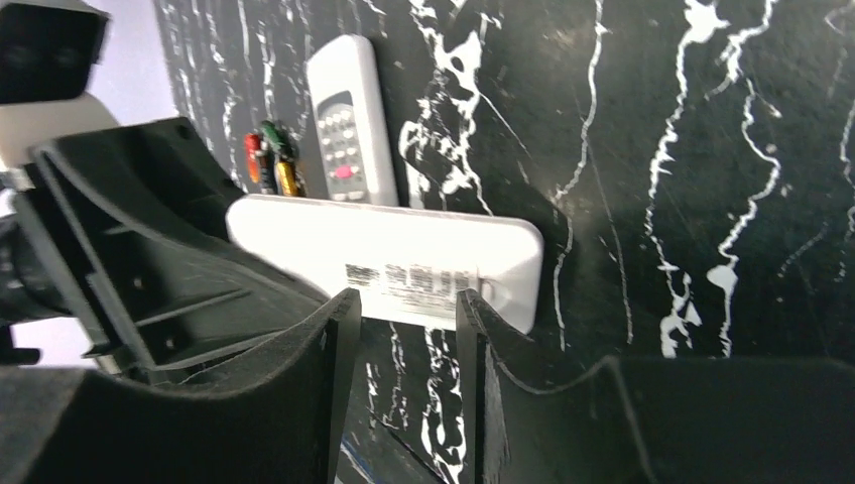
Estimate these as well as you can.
distance gripper fingertips→the white remote control located at (343, 65) in m? Round it. Digits only.
0.14
